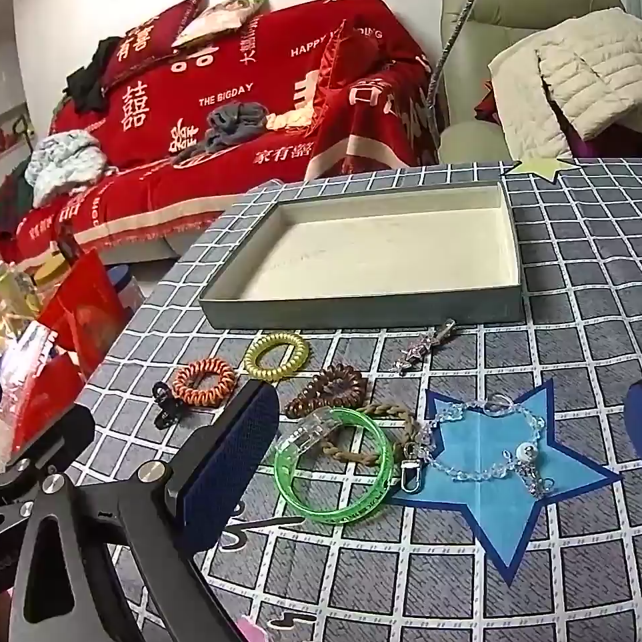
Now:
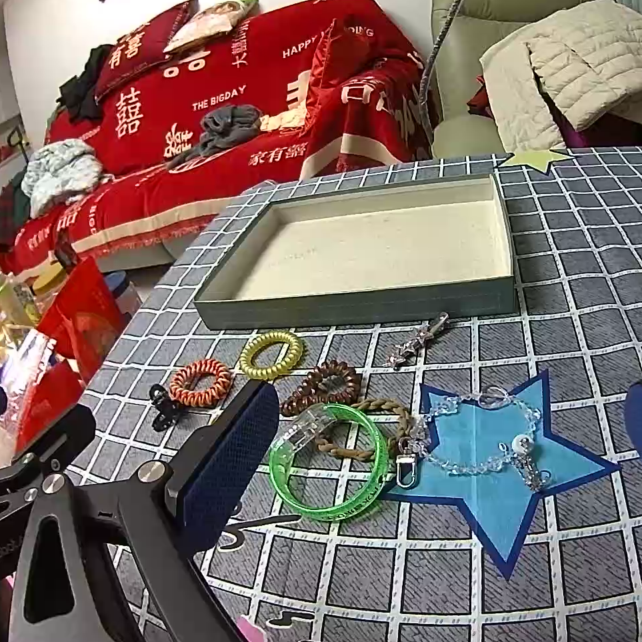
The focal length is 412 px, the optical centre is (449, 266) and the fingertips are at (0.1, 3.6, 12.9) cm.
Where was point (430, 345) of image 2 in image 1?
[436, 351]
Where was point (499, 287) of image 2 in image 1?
[506, 295]
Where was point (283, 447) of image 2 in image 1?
[287, 449]
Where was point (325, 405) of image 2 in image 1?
[331, 409]
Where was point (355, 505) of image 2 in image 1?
[359, 508]
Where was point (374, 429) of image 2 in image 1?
[379, 433]
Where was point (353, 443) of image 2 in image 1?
[357, 446]
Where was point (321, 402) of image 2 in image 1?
[327, 405]
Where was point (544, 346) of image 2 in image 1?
[549, 355]
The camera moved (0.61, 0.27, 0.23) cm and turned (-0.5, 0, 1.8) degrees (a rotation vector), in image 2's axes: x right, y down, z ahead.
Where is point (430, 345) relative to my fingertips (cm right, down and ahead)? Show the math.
In image 1: (436, 351)
Lens distortion: small
With the camera's turn undone = (436, 351) rotated by (0.5, 0, -1.8) degrees = (439, 348)
Shift in x = 439 - 430 = 9 px, too small to triangulate
Depth: about 30.6 cm
Right of the camera = (x - centre x) * depth / focal length = (430 - 449) * 30.6 / 412 = -1.4 cm
Down from the camera = (y - centre y) * depth / focal length = (345 - 266) * 30.6 / 412 = 5.9 cm
Offset = (right, down, depth) - fingertips = (-1.4, 5.9, 30.6) - (0.1, 3.6, 12.9) = (-1.5, 2.3, 17.7) cm
If I closed now, would that point be between the fingertips? no
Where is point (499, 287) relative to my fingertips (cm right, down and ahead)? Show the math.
In image 1: (506, 295)
Lens distortion: small
With the camera's turn undone = (506, 295) rotated by (0.5, 0, -1.8) degrees = (507, 290)
Shift in x = 507 - 499 = 8 px, too small to triangulate
Depth: about 31.1 cm
Right of the camera = (x - centre x) * depth / focal length = (499 - 449) * 31.1 / 412 = 3.8 cm
Down from the camera = (y - centre y) * depth / focal length = (287 - 266) * 31.1 / 412 = 1.6 cm
Offset = (right, down, depth) - fingertips = (3.8, 1.6, 31.1) - (0.1, 3.6, 12.9) = (3.7, -2.0, 18.2) cm
If I closed now, would that point be between the fingertips? no
